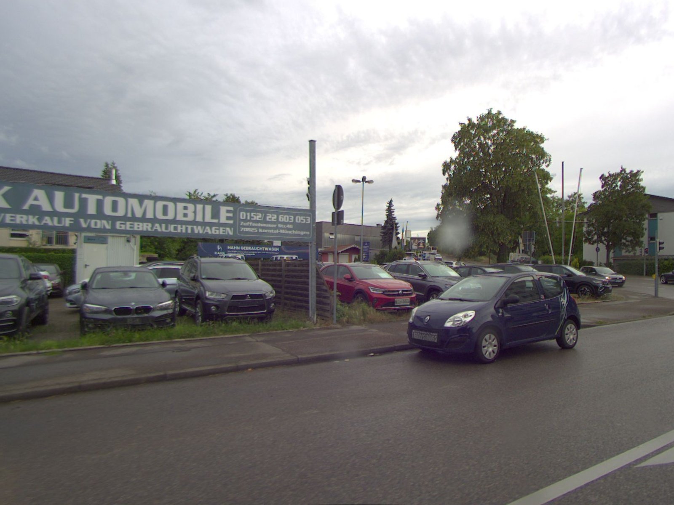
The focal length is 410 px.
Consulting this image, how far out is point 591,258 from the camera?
56.3m

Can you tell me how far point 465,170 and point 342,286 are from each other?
2837 centimetres

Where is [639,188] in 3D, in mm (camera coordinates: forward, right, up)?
(48637, 36896, 7513)

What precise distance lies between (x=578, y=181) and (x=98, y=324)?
82.5ft

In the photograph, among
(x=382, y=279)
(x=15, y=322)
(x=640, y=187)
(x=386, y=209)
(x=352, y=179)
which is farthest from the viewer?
(x=386, y=209)

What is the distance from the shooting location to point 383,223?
76.7 m

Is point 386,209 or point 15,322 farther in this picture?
point 386,209

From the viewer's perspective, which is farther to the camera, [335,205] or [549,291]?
[335,205]

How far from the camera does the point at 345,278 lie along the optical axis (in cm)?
1238

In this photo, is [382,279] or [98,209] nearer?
[98,209]

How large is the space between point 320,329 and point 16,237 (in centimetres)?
3249

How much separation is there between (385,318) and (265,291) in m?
3.16

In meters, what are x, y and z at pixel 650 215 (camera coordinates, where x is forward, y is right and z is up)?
(50.59, 39.81, 4.56)

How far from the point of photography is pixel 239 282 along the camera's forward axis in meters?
9.94

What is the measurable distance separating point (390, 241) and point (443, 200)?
38899mm

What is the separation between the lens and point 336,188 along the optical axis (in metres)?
9.96

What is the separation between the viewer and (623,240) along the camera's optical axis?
48115 mm

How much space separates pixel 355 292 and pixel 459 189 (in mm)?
29249

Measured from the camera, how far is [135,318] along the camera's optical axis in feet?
27.7

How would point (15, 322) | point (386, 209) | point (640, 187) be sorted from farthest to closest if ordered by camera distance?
point (386, 209) > point (640, 187) > point (15, 322)

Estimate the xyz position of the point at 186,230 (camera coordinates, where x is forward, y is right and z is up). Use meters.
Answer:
(9.06, -3.19, 0.46)

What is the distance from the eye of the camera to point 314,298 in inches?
436

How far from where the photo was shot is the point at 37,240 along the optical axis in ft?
104
